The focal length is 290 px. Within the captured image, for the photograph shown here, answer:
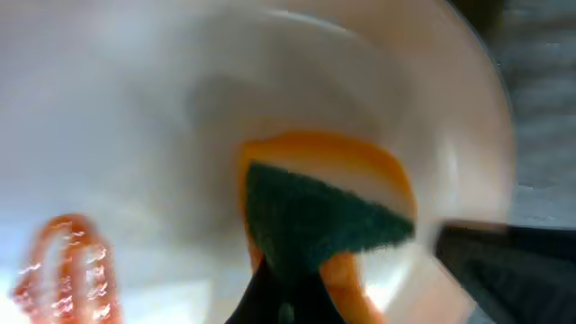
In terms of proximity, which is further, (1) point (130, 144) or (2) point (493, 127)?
(2) point (493, 127)

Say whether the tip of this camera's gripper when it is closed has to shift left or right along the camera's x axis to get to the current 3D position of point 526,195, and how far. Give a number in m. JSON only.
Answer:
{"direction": "right", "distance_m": 0.133}

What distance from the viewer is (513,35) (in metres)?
0.115

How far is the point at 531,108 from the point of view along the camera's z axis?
0.136 metres

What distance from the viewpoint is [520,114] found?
13.4 cm

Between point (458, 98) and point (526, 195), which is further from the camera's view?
point (526, 195)

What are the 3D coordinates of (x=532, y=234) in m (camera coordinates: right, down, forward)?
(0.090, 0.026, 0.107)

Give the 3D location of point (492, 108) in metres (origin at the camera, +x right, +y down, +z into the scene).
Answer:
(0.088, -0.024, 0.126)

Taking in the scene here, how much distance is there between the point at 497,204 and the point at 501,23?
9.0 centimetres

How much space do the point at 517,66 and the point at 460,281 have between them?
9.4 centimetres

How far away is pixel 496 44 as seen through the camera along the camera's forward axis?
11.3 centimetres

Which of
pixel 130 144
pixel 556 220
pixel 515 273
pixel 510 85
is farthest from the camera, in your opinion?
pixel 556 220

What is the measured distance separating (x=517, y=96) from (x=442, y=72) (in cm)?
4.7

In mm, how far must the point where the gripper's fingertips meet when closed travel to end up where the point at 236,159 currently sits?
38

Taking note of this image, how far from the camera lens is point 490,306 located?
4.29 inches

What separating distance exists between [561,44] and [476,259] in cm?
10.3

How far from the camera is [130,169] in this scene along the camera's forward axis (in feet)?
0.279

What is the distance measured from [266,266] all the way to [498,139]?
0.403 ft

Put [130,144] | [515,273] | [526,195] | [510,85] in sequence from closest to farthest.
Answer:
[130,144]
[515,273]
[510,85]
[526,195]

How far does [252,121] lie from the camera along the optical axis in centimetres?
9.6

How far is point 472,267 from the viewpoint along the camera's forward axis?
0.374 feet

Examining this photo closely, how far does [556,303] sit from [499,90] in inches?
3.29

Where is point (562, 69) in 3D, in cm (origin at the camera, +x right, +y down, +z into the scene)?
(12.7, -4.3, 13.5)

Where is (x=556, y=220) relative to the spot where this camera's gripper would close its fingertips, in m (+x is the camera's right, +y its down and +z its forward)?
(0.176, 0.004, 0.094)

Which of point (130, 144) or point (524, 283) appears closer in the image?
point (130, 144)

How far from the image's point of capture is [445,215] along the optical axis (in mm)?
137
